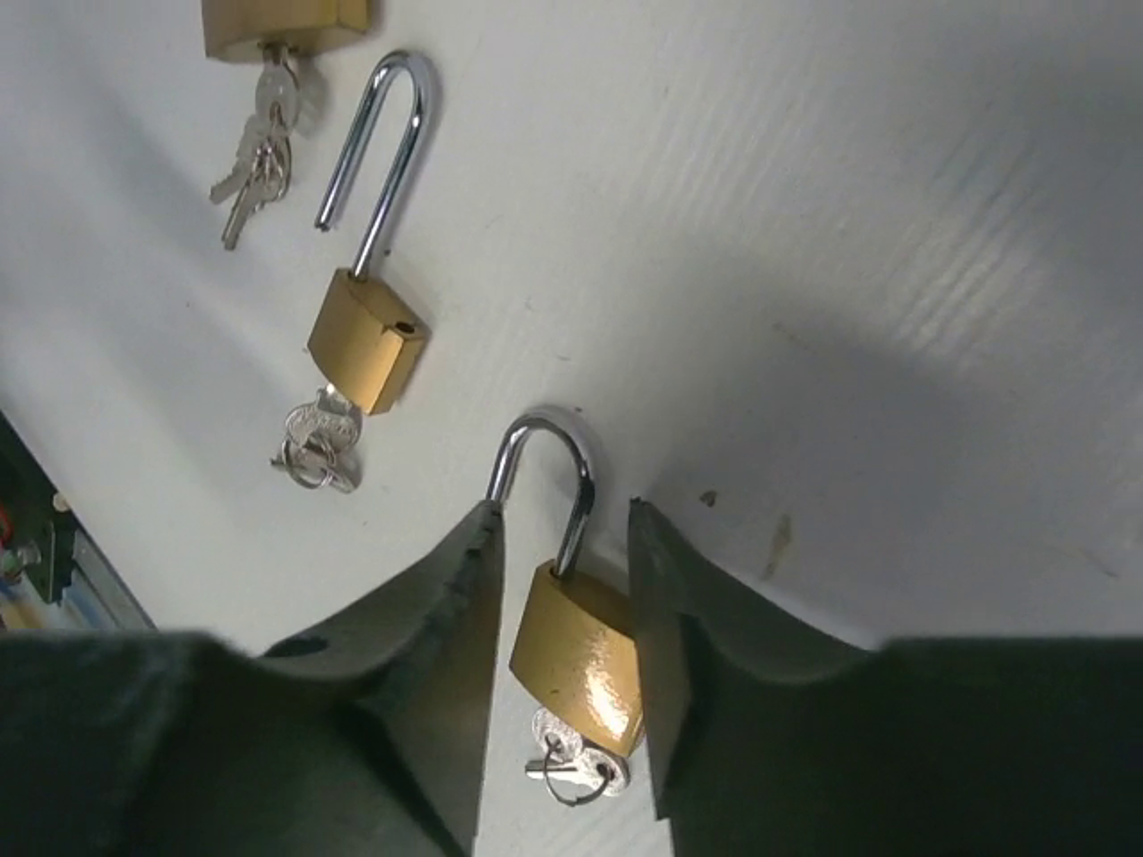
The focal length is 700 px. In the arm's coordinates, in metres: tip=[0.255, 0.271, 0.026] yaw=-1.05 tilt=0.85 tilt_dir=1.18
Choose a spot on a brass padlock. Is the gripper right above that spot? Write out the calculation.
Brass padlock: at (367, 340)
Going straight down, the gripper lands at: (591, 503)
Error right in the image ~ -0.060 m
Error up in the image ~ 0.033 m
Image right, in the arm's axes = (cos(yaw), sin(yaw)) = (cos(-1.05), sin(-1.05)) = (0.498, -0.867)
Image up, in the arm's axes = (-sin(yaw), cos(yaw)) = (0.867, 0.498)
Move = error right * image right + error up * image up = -0.060 * (0.498, -0.867) + 0.033 * (0.867, 0.498) = (-0.001, 0.068) m
Goal = tip + move = (0.255, 0.271) + (-0.001, 0.068) = (0.254, 0.339) m
Length of the move = sqrt((-0.001)**2 + 0.068**2) = 0.068 m
Lined up (within 0.02 m)? 0.068 >= 0.02, so no
